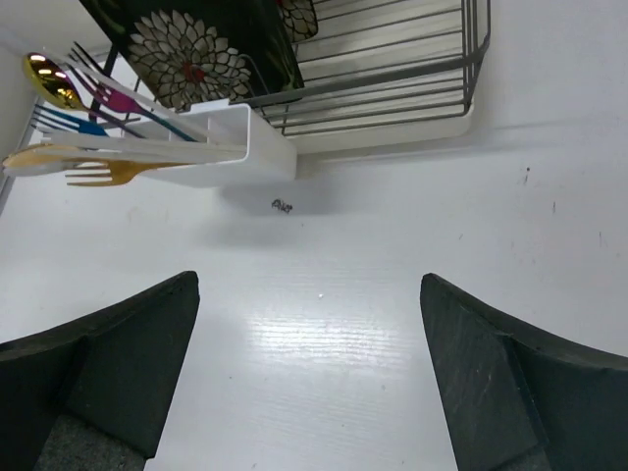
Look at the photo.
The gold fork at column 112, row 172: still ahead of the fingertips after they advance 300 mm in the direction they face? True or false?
False
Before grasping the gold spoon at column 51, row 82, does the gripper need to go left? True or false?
True
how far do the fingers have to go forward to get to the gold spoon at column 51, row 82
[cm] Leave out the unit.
24.0
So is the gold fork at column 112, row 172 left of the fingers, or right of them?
left
